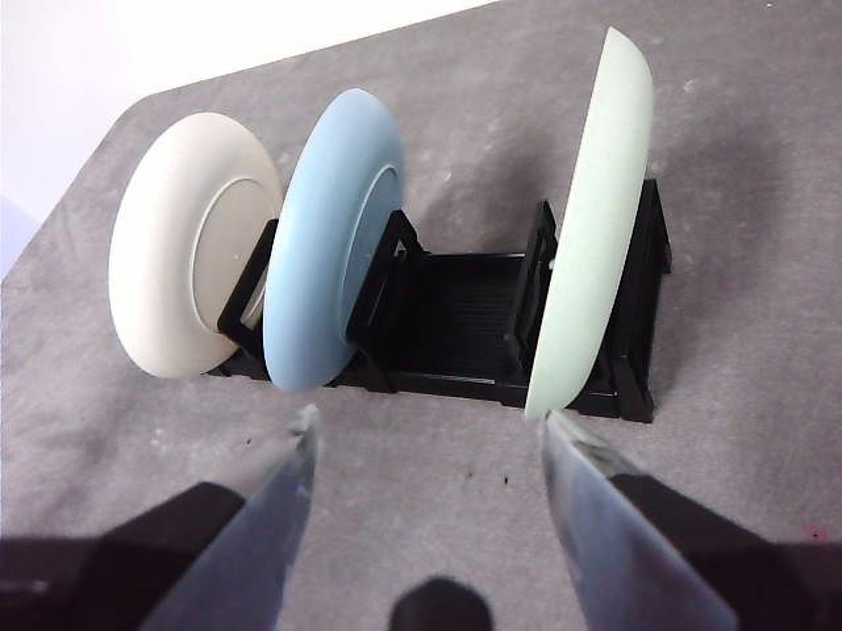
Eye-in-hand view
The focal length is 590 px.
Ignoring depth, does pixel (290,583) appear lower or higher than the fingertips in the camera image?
Lower.
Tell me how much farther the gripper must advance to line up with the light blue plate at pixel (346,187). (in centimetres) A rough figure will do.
~20 centimetres.
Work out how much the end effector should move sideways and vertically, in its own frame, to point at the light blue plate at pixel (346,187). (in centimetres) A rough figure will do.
4 centimetres left, then 2 centimetres up.
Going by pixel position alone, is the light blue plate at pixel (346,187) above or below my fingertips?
Above.
